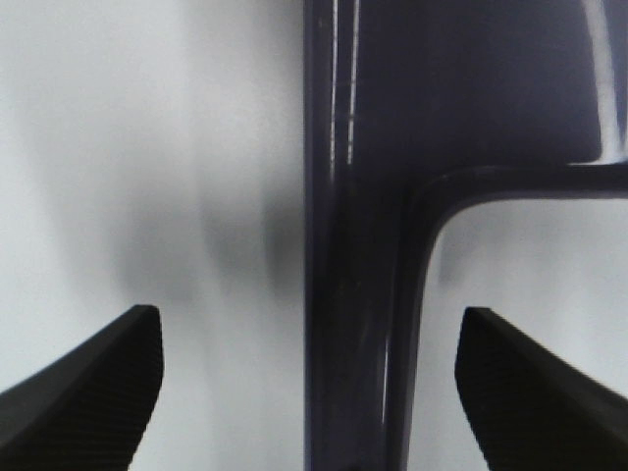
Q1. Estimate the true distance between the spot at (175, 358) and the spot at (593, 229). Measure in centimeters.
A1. about 15 centimeters

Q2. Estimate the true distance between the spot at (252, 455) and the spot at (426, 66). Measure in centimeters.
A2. about 15 centimeters

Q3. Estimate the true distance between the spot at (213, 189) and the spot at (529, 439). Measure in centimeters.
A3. about 11 centimeters

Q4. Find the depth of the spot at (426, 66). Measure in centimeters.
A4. about 14 centimeters

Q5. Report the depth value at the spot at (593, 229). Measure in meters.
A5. about 0.16 meters

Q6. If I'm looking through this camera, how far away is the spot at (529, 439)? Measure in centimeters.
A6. about 9 centimeters

